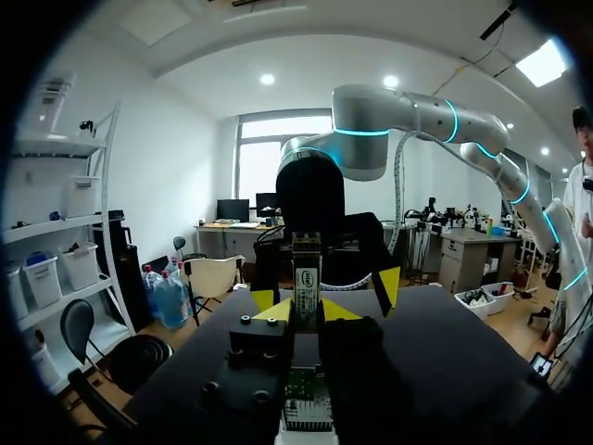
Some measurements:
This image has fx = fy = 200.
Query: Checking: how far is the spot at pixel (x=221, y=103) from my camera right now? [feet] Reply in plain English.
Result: About 8 ft.
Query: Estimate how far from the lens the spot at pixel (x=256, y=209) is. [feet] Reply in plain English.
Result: Roughly 9 ft from the viewpoint.
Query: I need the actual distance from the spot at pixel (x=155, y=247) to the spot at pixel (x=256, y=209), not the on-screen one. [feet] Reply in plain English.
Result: ~5 ft
